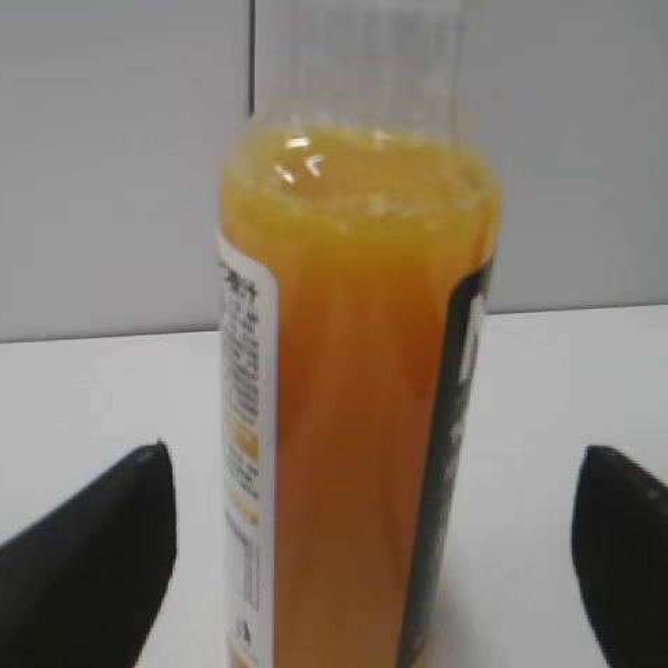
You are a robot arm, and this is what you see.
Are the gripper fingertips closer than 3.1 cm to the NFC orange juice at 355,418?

yes

